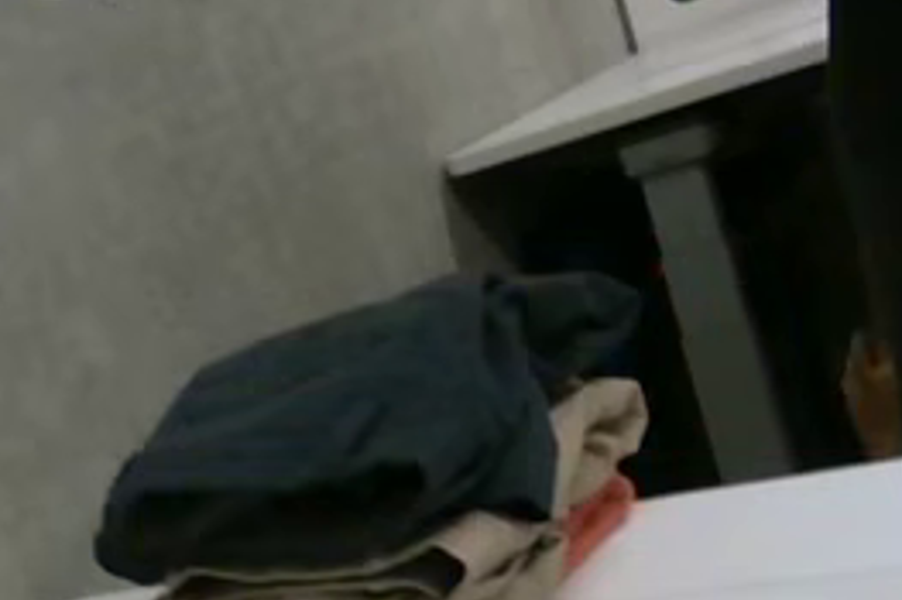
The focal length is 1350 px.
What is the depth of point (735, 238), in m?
1.68
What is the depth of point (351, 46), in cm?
160.1
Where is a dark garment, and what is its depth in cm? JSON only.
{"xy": [334, 440], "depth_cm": 58.7}
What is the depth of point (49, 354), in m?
1.06
